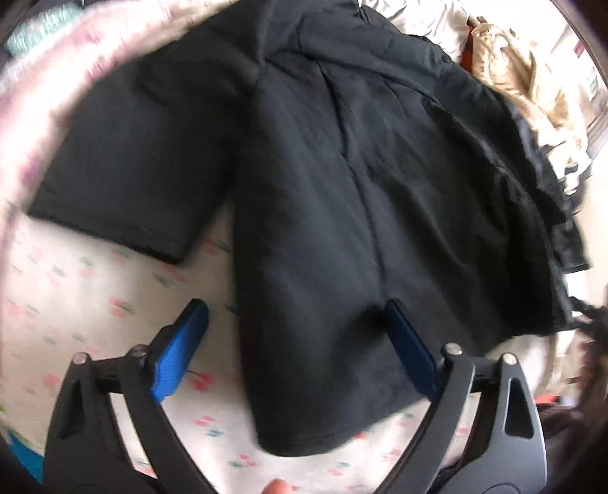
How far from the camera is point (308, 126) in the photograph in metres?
0.143

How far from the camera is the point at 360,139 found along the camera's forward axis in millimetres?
170

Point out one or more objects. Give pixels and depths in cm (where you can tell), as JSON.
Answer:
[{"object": "large black coat", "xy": [342, 182], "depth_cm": 13.2}, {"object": "cherry-print bed sheet", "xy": [76, 296]}, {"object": "beige fleece garment", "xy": [524, 83]}, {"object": "pink floral quilt", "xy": [76, 57]}]

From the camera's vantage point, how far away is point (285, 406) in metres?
0.072

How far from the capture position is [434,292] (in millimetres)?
126

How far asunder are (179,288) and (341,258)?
0.256ft

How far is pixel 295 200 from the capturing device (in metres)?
0.096

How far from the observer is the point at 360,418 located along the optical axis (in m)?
0.081

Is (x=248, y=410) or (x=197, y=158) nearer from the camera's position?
(x=248, y=410)

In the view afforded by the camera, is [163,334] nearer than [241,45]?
Yes

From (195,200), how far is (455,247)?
0.179 m

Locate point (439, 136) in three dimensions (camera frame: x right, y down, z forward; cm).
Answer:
(17.3, -12.4, 22.0)

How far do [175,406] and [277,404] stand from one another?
4.8cm

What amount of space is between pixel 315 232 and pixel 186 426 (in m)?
0.106

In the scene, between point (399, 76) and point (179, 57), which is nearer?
point (179, 57)

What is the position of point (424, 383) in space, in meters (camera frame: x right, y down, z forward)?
(0.046, 0.051, 0.062)

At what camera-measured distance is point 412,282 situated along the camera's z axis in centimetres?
12.3

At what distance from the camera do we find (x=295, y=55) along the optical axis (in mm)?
203
